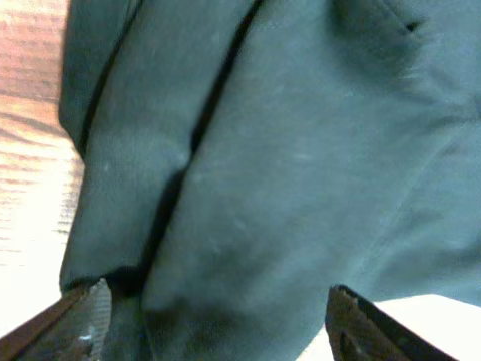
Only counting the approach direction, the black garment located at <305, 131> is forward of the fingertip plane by 6 centimeters.
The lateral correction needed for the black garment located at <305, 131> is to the right.
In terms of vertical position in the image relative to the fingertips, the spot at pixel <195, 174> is further up.
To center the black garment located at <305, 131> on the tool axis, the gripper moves 4 centimeters to the right and 3 centimeters up.
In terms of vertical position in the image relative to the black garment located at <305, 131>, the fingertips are further down.
